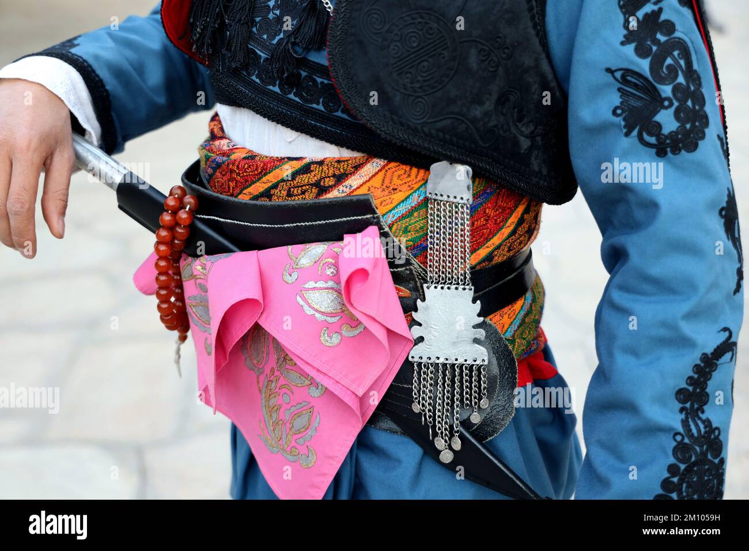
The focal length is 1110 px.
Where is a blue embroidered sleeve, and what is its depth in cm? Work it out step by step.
Pixel: (135, 78)
Edge pixels: (59, 44), (209, 108)
Size in pixels = √((209 − 59)² + (108 − 44)²) = 163 px
True size ≈ 18.5 cm
Distance from the camera = focal length × true size ÷ size in pixels = 1110 × 18.5 ÷ 163 = 126.0 cm
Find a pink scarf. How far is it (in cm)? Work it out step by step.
Pixel: (296, 348)
Edge pixels: (276, 249), (321, 496)
Size in pixels = √((321 − 276)² + (496 − 249)²) = 251 px
True size ≈ 24.0 cm
Distance from the camera = focal length × true size ÷ size in pixels = 1110 × 24.0 ÷ 251 = 106.1 cm
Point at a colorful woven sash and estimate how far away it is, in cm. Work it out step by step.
Pixel: (396, 207)
Edge pixels: (207, 139), (540, 279)
Size in pixels = √((540 − 207)² + (279 − 139)²) = 361 px
True size ≈ 34.5 cm
Distance from the camera = focal length × true size ÷ size in pixels = 1110 × 34.5 ÷ 361 = 106.1 cm
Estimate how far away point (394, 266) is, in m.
1.053
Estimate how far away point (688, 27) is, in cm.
94.6
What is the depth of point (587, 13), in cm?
93.9
